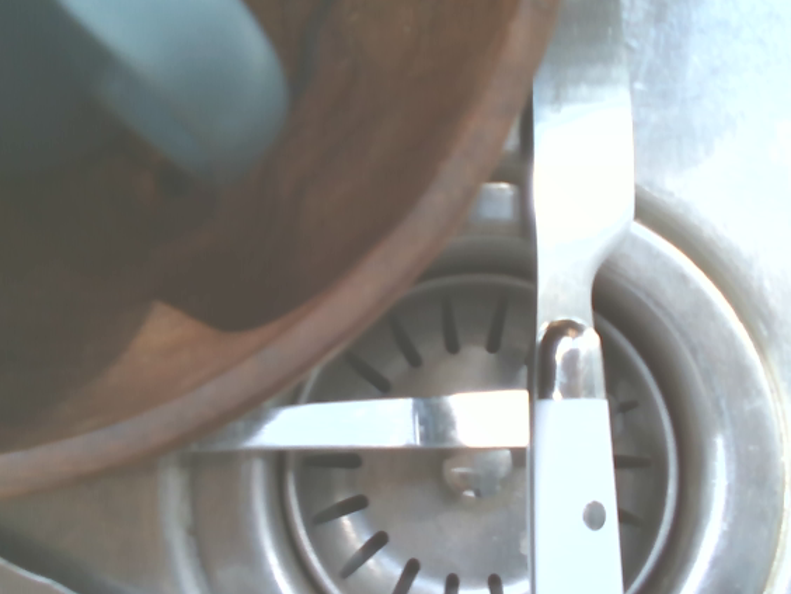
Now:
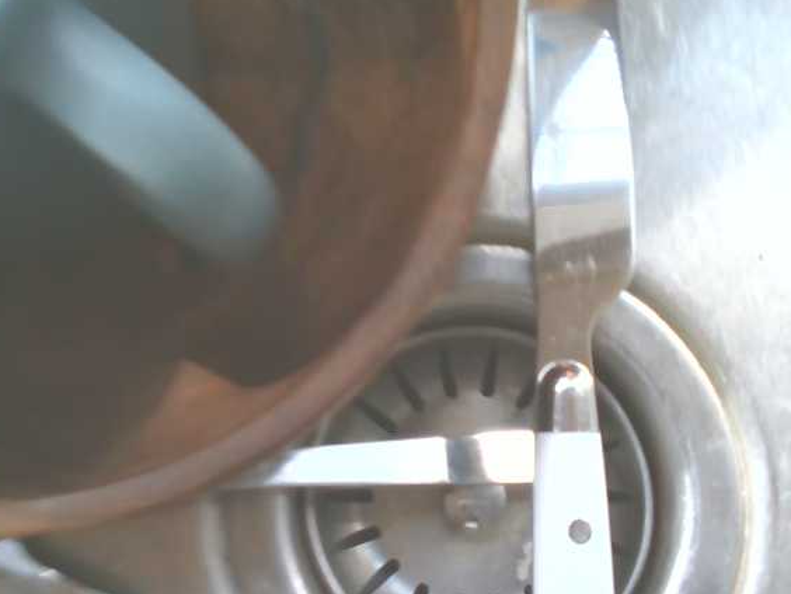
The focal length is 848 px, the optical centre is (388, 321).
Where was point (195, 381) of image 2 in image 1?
[160, 327]
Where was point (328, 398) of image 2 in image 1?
[330, 343]
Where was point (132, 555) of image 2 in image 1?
[79, 529]
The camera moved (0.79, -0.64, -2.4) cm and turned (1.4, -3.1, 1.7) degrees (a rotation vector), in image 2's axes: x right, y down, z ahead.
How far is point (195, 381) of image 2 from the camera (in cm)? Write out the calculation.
Match in image 1: (160, 327)
Lens distortion: small
Without the rotation = (160, 327) rotated by (-1.4, 3.1, -1.7) degrees = (209, 354)
Disparity in y = 354 − 381 = -27 px
Pixels from centre = 354 − 321 = 33 px
Depth = (focal length × move down − pixels from centre × move ahead) ÷ disparity = (848 × (-0.64) − 33 × (-2.4)) ÷ (-27) = (-542.72 − (-79.2)) ÷ (-27) = -463.52 ÷ (-27) = 17.2 cm
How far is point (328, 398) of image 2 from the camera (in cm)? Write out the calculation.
Match in image 1: (330, 343)
Lens distortion: small
Without the rotation = (330, 343) rotated by (-1.4, 3.1, -1.7) degrees = (377, 365)
Disparity in x = 377 − 328 = 49 px
Pixels from centre = 377 − 388 = -11 px
Depth = (focal length × move right − pixels from centre × move ahead) ÷ disparity = (848 × 0.79 − (-11) × (-2.4)) ÷ 49 = (669.92 − 26.4) ÷ 49 = 643.52 ÷ 49 = 13.1 cm
